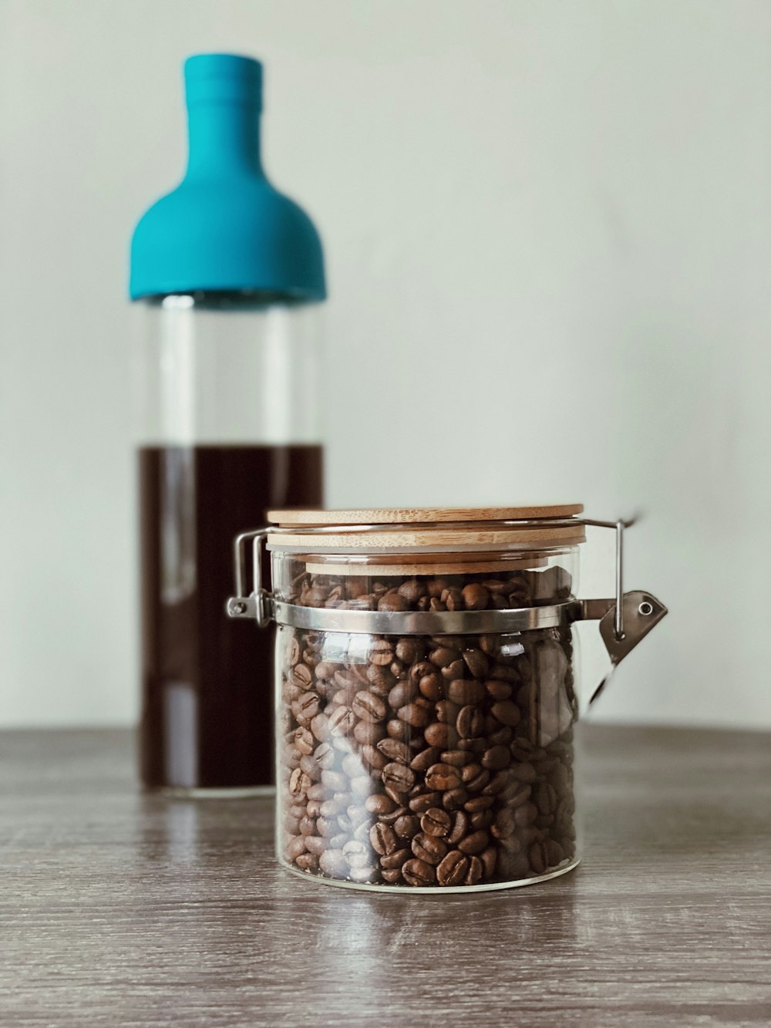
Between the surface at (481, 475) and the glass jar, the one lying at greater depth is the surface at (481, 475).
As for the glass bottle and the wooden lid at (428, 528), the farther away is the glass bottle.
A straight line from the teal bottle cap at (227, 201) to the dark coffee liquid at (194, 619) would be 6.5 inches long.
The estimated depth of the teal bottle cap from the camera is 26.7 inches.
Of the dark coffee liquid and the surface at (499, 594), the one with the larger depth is the dark coffee liquid.
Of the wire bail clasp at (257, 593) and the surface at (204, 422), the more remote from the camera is the surface at (204, 422).
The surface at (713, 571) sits 33.6 inches from the camera.
